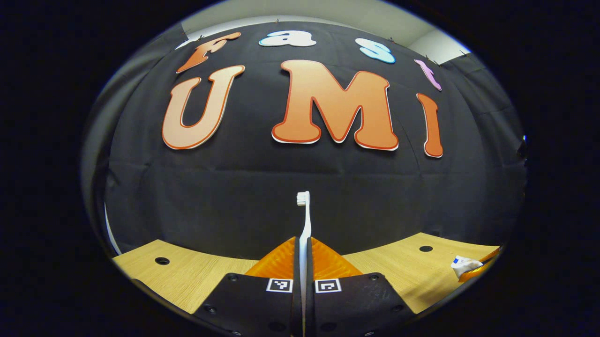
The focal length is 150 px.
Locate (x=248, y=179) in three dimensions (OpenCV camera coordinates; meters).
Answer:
(-0.131, 0.018, 0.363)

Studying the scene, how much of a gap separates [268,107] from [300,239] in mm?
360

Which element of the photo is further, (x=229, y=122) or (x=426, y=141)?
(x=426, y=141)

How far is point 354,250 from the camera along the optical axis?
42.3 centimetres

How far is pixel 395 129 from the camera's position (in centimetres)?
40.2

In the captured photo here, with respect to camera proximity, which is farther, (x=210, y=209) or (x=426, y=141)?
(x=426, y=141)

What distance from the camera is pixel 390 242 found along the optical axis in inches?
17.49

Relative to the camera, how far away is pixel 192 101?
32.4 cm

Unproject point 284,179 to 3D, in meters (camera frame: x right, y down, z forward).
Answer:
(-0.040, 0.020, 0.374)

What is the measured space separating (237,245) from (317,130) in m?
0.44

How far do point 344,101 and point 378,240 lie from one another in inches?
21.11

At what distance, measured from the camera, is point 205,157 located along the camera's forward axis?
34.5 centimetres

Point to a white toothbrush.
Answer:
(308, 222)

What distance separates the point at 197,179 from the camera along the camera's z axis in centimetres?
34.6

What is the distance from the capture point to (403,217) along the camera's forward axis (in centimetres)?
42.9

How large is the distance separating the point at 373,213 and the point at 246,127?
18.38 inches

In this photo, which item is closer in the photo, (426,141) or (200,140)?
(200,140)

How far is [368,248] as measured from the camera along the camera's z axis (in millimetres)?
432
